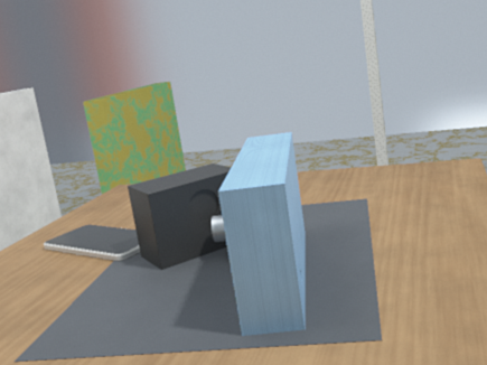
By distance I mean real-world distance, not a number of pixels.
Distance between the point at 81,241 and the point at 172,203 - 0.18 m
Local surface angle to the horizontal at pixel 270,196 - 90 deg
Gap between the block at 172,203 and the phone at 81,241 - 0.01 m
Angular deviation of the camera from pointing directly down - 76 deg
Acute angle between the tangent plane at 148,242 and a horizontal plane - 90 deg
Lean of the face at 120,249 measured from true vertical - 88 deg
